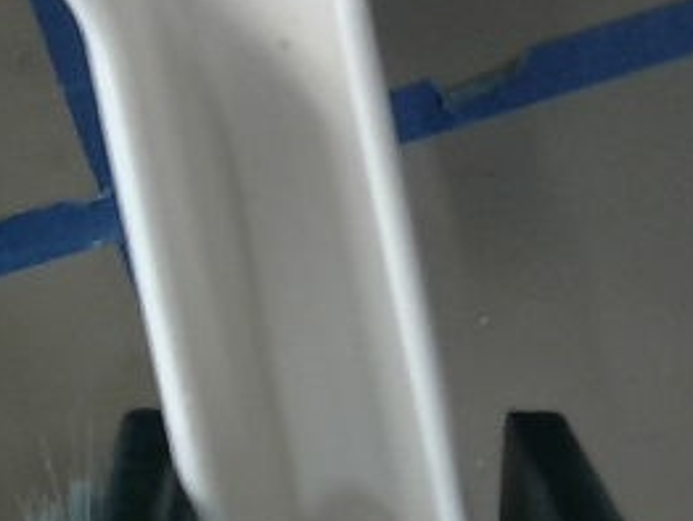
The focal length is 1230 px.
<question>Please report the distance between the lens and pixel (x=252, y=14).</question>
<answer>14.9 cm</answer>
<question>Find the real distance, not the image one, between pixel (x=38, y=160) and pixel (x=408, y=419).</question>
<answer>8.7 cm</answer>
<question>Camera distance of pixel (x=424, y=355)?</question>
<answer>14.8 cm</answer>
<question>From the camera's viewpoint, is pixel (x=38, y=160) closer in than pixel (x=329, y=265)? Return a boolean.</question>
<answer>False</answer>
<question>Tell me the distance from the viewpoint to pixel (x=665, y=64).</question>
<answer>21.8 cm</answer>
<question>What depth would a depth sensor at the camera report for pixel (x=548, y=271)?</question>
<answer>22.5 cm</answer>
<question>How far away from the viewer does pixel (x=408, y=419) sit?</question>
<answer>14.9 cm</answer>
